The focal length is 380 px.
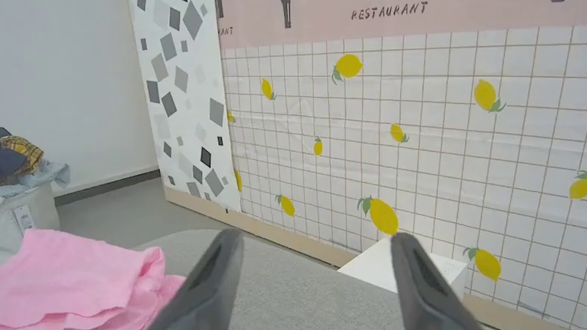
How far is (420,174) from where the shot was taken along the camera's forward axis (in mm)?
833

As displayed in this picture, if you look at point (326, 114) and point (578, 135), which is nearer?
point (578, 135)

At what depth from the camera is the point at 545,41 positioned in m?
0.630

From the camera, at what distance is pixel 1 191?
117.8cm

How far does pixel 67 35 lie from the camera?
5.625 ft

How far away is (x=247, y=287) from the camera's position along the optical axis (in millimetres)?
390

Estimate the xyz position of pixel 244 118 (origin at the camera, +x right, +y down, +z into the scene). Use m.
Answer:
(-0.153, -0.141, 1.198)

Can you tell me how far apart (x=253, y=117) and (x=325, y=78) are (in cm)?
30.1

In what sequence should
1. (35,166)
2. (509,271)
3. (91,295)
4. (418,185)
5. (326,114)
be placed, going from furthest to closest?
1. (35,166)
2. (326,114)
3. (418,185)
4. (509,271)
5. (91,295)

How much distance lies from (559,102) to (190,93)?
3.577ft

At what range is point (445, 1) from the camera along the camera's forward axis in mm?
724

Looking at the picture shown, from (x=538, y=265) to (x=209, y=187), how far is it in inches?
43.09

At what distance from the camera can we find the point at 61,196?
5.747 feet

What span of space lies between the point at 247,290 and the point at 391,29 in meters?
0.645

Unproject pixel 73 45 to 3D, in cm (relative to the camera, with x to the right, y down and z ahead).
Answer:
(-98.0, -52.7, 173.5)

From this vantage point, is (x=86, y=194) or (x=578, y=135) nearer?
(x=578, y=135)

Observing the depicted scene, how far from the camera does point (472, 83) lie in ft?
2.369

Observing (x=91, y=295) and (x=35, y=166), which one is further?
(x=35, y=166)

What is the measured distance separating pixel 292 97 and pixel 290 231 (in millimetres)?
417

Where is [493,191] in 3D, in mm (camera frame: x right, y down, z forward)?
(398, 53, 734)

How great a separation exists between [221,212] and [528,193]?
103.4cm

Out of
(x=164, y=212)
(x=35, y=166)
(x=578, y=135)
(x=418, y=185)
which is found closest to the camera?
(x=578, y=135)

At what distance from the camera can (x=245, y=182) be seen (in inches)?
50.25
